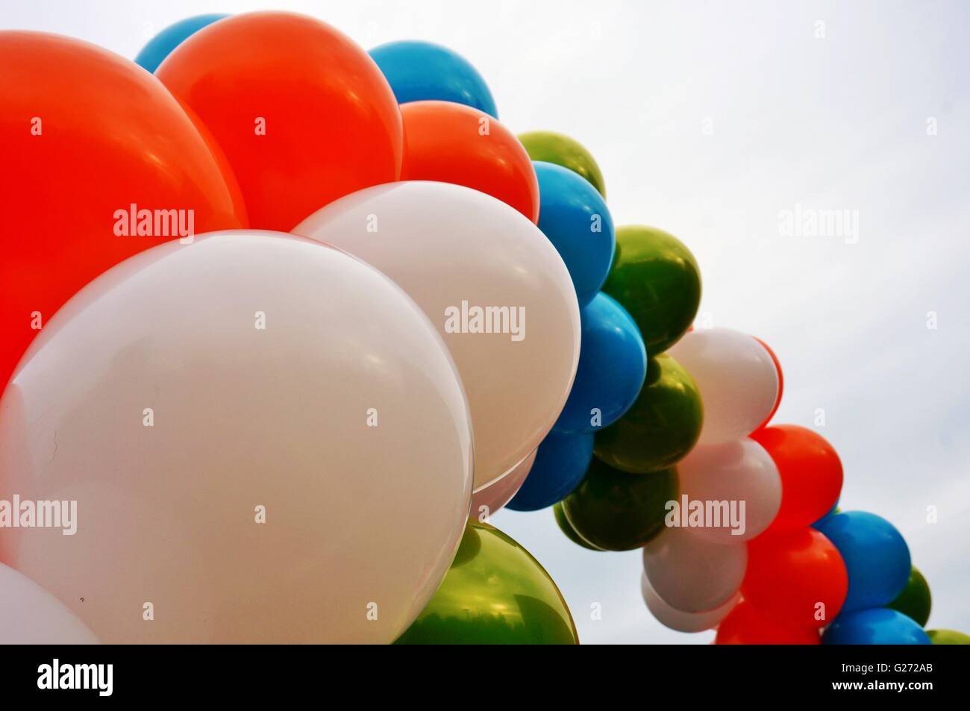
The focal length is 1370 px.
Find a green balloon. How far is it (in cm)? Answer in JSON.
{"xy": [494, 598], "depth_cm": 161.2}
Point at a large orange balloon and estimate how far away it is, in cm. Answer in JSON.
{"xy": [289, 112], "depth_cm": 162.5}
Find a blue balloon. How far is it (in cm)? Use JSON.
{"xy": [577, 226], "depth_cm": 227.9}
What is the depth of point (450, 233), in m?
1.61
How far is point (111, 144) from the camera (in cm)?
138.2
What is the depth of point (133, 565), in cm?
121.6
